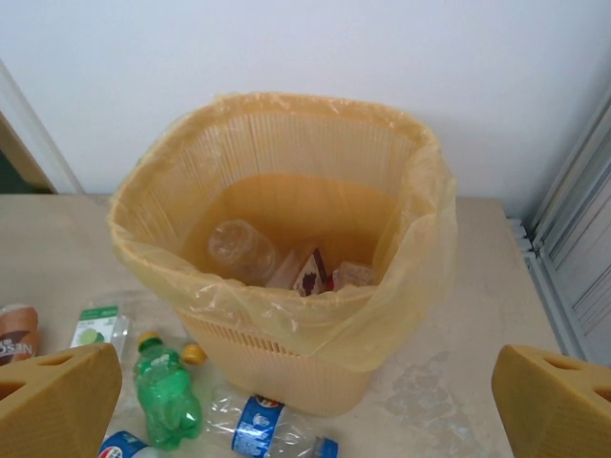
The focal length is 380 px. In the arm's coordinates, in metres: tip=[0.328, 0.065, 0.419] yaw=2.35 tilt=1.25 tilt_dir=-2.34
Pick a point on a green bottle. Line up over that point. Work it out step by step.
Green bottle: pixel (167, 395)
Where the gripper would land: below the image
Offset right in the image ≈ -0.181 m
Offset up in the image ≈ 0.124 m
Image right, in the arm's axes = (cos(yaw), sin(yaw)) = (cos(2.35), sin(2.35)) = (-0.703, 0.711)
Image up, in the arm's axes = (-sin(yaw), cos(yaw)) = (-0.711, -0.703)
Move = offset right × image right + offset up × image up = -0.181 × (-0.703, 0.711) + 0.124 × (-0.711, -0.703) = (0.039, -0.216) m
New position = tip + move = (0.328, 0.065) + (0.039, -0.216) = (0.367, -0.151) m
Distance to move = √(0.039² + (-0.216)²) = 0.219 m
Already lined up (within 0.02 m)? 0.219 ≥ 0.02, so no
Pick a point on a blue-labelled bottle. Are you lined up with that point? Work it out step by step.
Blue-labelled bottle: pixel (263, 430)
Where the gripper would land: below the image
Offset right in the image ≈ -0.067 m
Offset up in the image ≈ 0.089 m
Image right, in the arm's axes = (cos(yaw), sin(yaw)) = (cos(2.35), sin(2.35)) = (-0.703, 0.711)
Image up, in the arm's axes = (-sin(yaw), cos(yaw)) = (-0.711, -0.703)
Move = offset right × image right + offset up × image up = -0.067 × (-0.703, 0.711) + 0.089 × (-0.711, -0.703) = (-0.016, -0.110) m
New position = tip + move = (0.328, 0.065) + (-0.016, -0.110) = (0.312, -0.045) m
Distance to move = √((-0.016)² + (-0.110)²) = 0.111 m
Lined up (within 0.02 m)? 0.111 ≥ 0.02, so no
